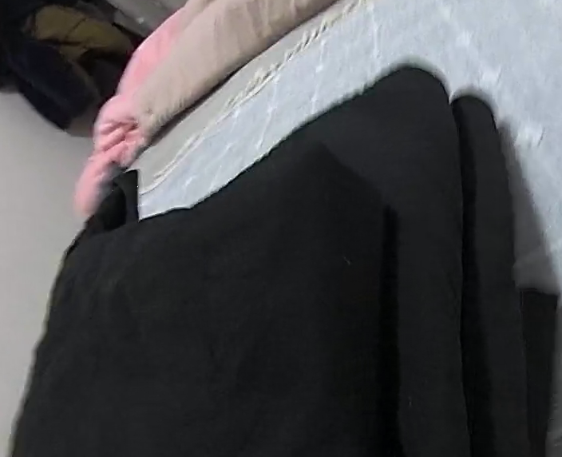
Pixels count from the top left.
Looking through the camera, the surface at (439, 385) is about 11cm away.
The camera sees the surface at (291, 411) at a depth of 11cm.
Between the surface at (93, 173) and the surface at (345, 198), the one closer to the camera is the surface at (345, 198).
Of the surface at (39, 301) and the surface at (425, 327), the one sitting further away is the surface at (39, 301).
The surface at (219, 75) is at a depth of 77cm.
The segment joining the surface at (425, 327) and the surface at (93, 173) has a length of 100cm.
The vector from the surface at (291, 411) to the surface at (219, 75) has a length of 73cm.
